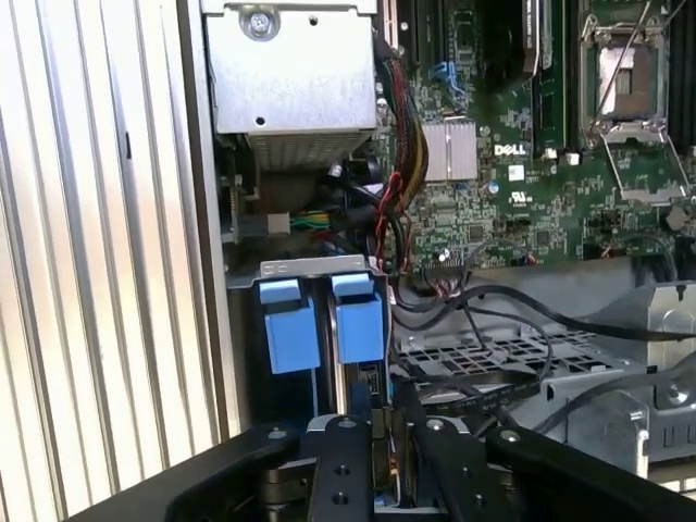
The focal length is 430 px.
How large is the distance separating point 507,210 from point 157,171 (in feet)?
0.876

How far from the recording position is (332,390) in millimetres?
196

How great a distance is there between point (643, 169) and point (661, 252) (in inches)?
2.93

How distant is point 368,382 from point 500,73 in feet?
0.749

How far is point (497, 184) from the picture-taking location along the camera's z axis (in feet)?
1.096

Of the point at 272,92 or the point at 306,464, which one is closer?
the point at 306,464

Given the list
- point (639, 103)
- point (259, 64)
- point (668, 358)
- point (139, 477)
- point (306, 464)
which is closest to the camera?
point (306, 464)

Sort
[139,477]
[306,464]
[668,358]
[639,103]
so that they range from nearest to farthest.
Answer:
[306,464], [668,358], [139,477], [639,103]

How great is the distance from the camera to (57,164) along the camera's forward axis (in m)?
0.294

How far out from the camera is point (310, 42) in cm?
16.3

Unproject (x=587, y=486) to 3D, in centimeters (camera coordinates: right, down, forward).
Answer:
(4.6, 4.2, 8.1)

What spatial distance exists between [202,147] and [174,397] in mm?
230

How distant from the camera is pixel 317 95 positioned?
0.165 meters

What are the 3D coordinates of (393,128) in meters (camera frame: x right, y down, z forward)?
(0.033, -0.100, 0.313)

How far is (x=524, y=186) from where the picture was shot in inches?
13.45

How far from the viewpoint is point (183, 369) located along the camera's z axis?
1.051ft

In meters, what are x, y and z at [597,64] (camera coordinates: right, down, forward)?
(0.199, -0.161, 0.339)

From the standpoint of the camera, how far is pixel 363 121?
0.169 meters

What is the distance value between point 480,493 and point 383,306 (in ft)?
0.377

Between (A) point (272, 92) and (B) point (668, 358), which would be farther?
(B) point (668, 358)

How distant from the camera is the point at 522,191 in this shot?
0.342 metres

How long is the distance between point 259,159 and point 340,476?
17.5 centimetres
